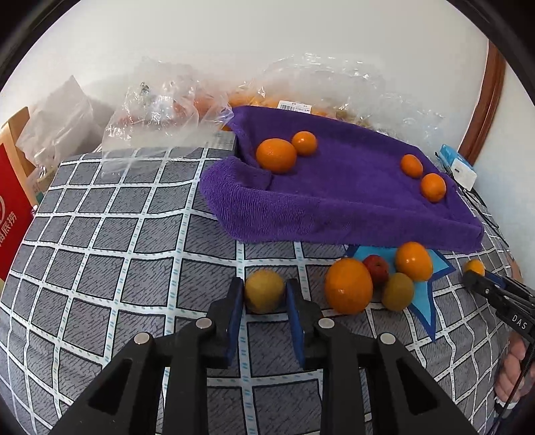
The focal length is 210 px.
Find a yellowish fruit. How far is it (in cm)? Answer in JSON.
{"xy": [264, 290], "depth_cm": 10.6}
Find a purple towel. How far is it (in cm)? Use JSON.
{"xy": [334, 201], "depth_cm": 13.2}
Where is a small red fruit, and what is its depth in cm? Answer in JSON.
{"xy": [378, 268], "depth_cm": 12.7}
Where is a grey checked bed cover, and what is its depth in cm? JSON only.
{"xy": [117, 240], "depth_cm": 13.0}
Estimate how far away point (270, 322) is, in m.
0.112
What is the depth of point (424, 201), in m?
0.217
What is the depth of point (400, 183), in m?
0.236
